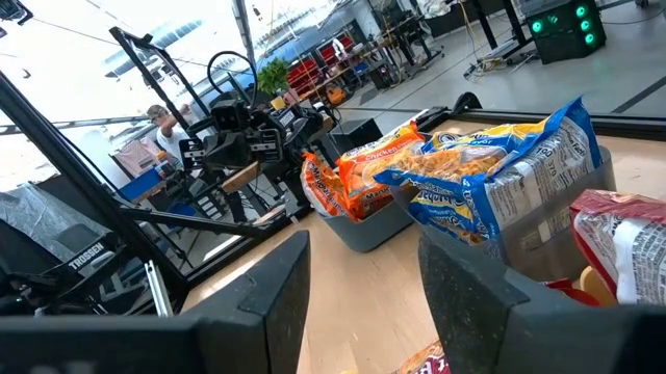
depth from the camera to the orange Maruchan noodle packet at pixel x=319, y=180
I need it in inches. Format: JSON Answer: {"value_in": 19.4}
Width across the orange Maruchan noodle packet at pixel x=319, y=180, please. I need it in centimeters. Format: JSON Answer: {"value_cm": 5.4}
